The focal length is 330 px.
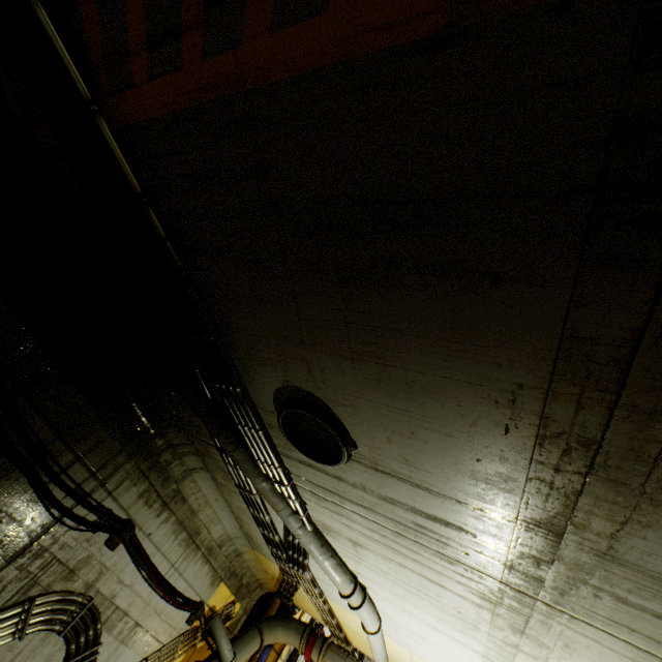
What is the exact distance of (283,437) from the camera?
3.62m

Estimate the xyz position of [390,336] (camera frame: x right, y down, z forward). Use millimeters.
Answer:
(381, 36, 2123)

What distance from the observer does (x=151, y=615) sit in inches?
224

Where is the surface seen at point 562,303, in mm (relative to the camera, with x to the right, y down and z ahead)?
(1057, -125, 1514)

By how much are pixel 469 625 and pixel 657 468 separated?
3.40 m

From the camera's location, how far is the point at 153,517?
5.43 m

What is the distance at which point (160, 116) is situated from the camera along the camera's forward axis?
83.0 inches

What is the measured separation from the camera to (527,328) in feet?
5.43

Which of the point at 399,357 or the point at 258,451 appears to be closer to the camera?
the point at 399,357

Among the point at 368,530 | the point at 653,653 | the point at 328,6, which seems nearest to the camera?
the point at 328,6

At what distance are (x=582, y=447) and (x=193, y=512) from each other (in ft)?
21.1

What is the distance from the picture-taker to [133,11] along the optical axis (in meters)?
1.82

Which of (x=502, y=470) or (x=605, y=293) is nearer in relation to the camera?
(x=605, y=293)

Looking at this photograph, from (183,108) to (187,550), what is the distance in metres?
7.07

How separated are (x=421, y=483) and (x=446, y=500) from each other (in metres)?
0.23

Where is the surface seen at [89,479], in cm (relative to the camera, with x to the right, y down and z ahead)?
(-328, 202, 450)

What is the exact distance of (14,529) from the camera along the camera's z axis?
12.7 feet

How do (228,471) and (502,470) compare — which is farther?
(228,471)

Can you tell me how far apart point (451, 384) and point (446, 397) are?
127mm

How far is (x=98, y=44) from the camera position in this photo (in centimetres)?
206

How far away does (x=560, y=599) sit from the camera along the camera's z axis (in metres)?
2.69

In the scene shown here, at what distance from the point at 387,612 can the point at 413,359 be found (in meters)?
4.99

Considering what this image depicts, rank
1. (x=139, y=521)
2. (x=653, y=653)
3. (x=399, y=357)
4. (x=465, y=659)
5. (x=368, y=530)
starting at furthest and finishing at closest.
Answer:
(x=139, y=521) → (x=465, y=659) → (x=368, y=530) → (x=653, y=653) → (x=399, y=357)
